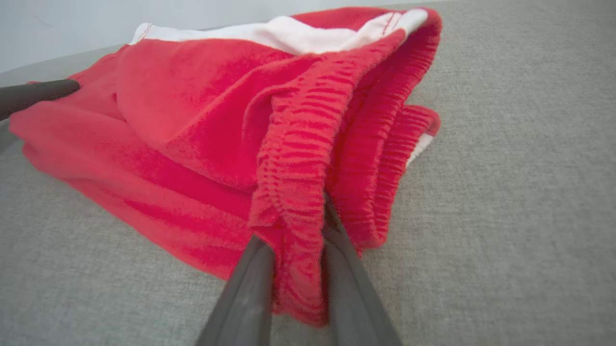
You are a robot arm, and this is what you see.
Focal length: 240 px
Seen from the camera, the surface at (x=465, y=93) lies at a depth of 13 centimeters.
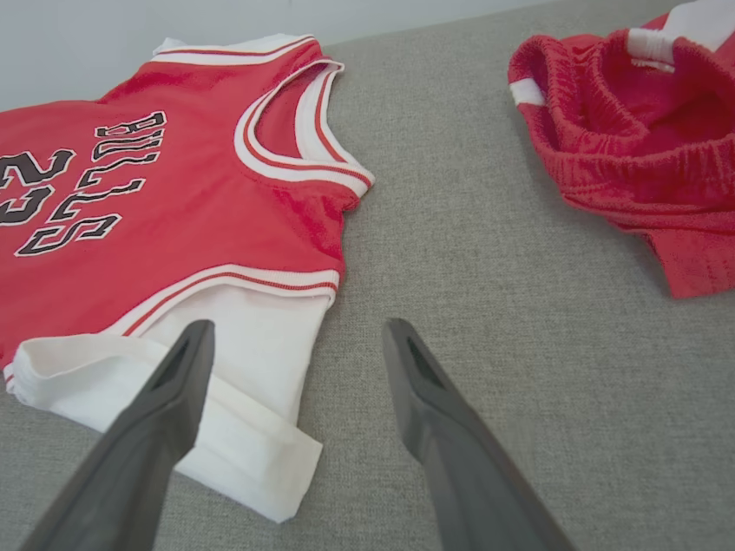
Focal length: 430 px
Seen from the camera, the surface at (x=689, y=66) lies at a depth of 18 centimeters.
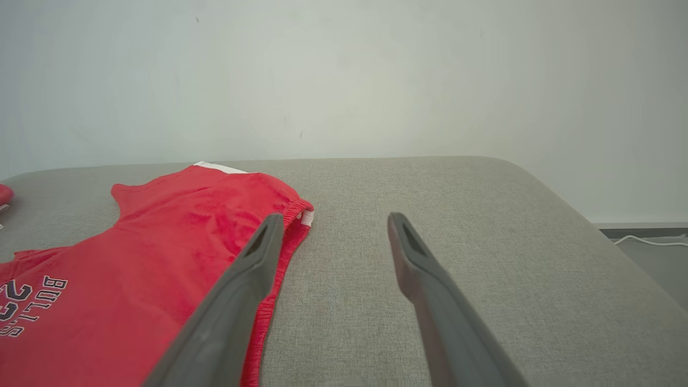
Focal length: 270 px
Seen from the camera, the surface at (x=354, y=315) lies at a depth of 22 centimeters.
